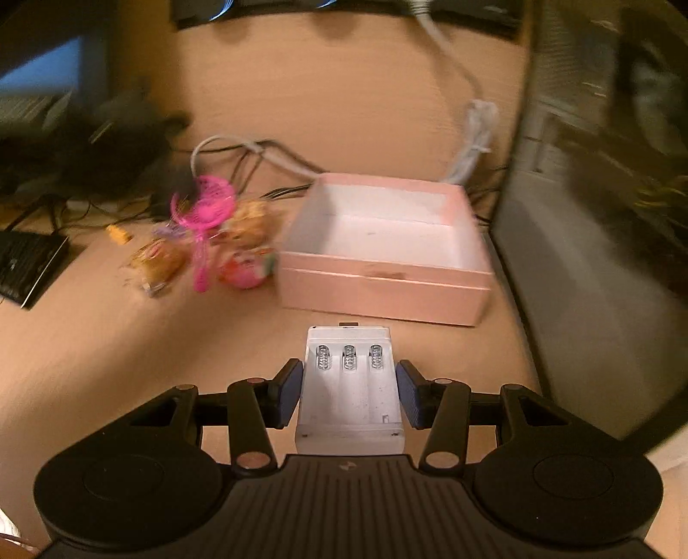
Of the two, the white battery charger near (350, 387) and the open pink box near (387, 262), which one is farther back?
the open pink box

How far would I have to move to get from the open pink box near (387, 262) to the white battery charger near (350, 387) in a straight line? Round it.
7 inches

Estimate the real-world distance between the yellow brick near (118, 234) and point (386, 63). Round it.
18 inches

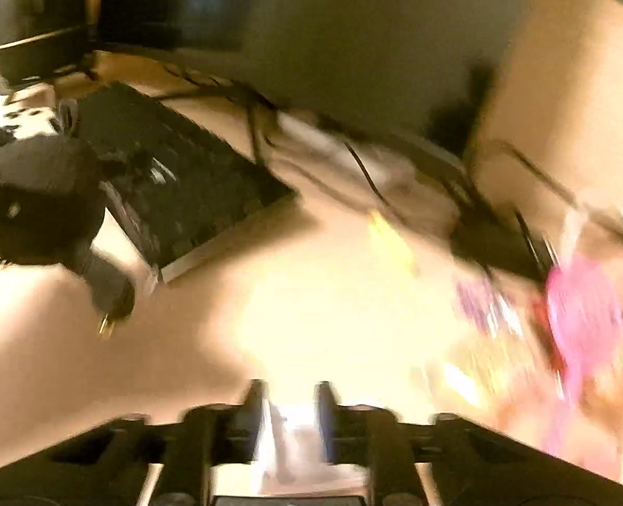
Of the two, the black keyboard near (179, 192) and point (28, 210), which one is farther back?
the black keyboard near (179, 192)

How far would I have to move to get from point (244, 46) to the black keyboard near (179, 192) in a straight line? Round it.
7 inches

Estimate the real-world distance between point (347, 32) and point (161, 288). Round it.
10 inches

